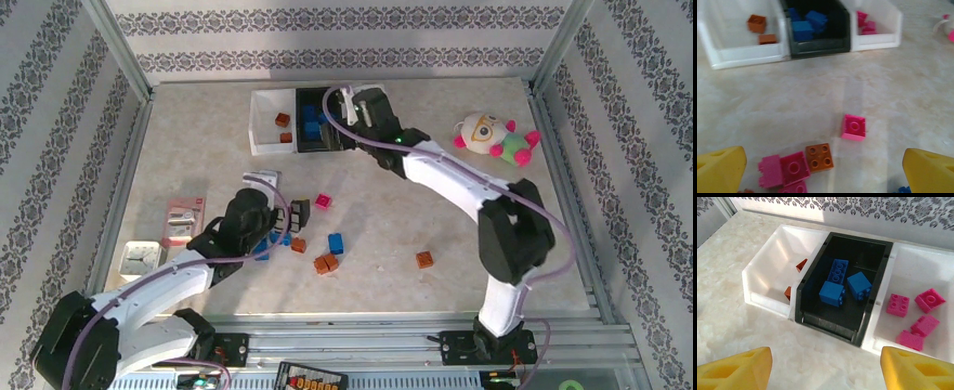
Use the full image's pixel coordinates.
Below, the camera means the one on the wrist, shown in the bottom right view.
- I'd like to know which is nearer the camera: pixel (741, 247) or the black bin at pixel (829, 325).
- the black bin at pixel (829, 325)
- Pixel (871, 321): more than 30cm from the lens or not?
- no
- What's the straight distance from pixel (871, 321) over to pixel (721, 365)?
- 18.6cm
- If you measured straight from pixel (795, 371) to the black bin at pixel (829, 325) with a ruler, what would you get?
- 10.1cm
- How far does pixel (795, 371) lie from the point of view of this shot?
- 26.8cm
